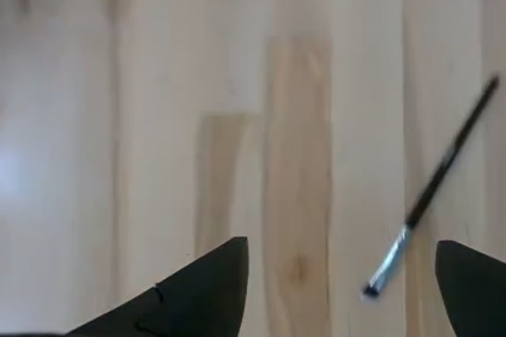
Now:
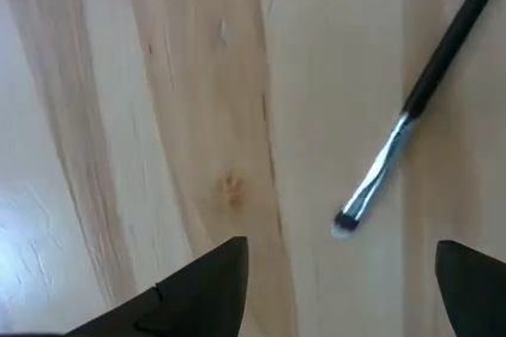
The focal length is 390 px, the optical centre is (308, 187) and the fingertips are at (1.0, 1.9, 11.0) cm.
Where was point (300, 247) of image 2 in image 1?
[339, 310]
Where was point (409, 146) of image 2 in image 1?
[409, 246]
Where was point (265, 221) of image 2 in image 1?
[319, 291]
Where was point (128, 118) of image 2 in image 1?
[245, 218]
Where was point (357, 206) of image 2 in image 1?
[378, 280]
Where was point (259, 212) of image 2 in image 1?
[315, 285]
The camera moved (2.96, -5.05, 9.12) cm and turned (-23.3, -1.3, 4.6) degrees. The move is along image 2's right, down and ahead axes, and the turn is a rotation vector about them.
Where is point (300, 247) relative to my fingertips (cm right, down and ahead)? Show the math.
Match in image 1: (339, 310)
Lens distortion: small
Corrected for the turn = (339, 310) rotated by (23.3, 1.3, -4.6) degrees = (350, 145)
Shift in y = 145 - 247 = -102 px
Pixels from centre = 145 - 187 = -42 px
Depth = (focal length · move down - pixels from centre · move ahead) / shift = (390 · (-5.05) - (-42) · 9.12) / (-102) = (-1969.5 - (-383.04)) / (-102) = -1586.46 / (-102) = 15.6 cm
Right of the camera = (x - centre x) · depth / focal length = (300 - 308) · 15.6 / 390 = -0.3 cm
Down from the camera = (y - centre y) · depth / focal length = (247 - 187) · 15.6 / 390 = 2.4 cm
From the fingertips = (right, down, depth) - fingertips = (-0.3, 2.4, 15.6) - (1.0, 1.9, 11.0) = (-1.3, 0.5, 4.6) cm
Between the fingers? no
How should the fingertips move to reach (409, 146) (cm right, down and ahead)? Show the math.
Match in image 1: (409, 246)
Lens distortion: small
Corrected for the turn = (409, 246) rotated by (23.3, 1.3, -4.6) degrees = (419, 76)
Shift in y = 76 - 146 = -70 px
Pixels from centre = 76 - 187 = -111 px
Depth = (focal length · move down - pixels from centre · move ahead) / shift = (390 · (-5.05) - (-111) · 9.12) / (-70) = (-1969.5 - (-1012.32)) / (-70) = -957.18 / (-70) = 13.7 cm
Right of the camera = (x - centre x) · depth / focal length = (409 - 308) · 13.7 / 390 = 3.5 cm
Down from the camera = (y - centre y) · depth / focal length = (146 - 187) · 13.7 / 390 = -1.4 cm
From the fingertips = (right, down, depth) - fingertips = (3.5, -1.4, 13.7) - (1.0, 1.9, 11.0) = (2.5, -3.3, 2.7) cm
Between the fingers? no
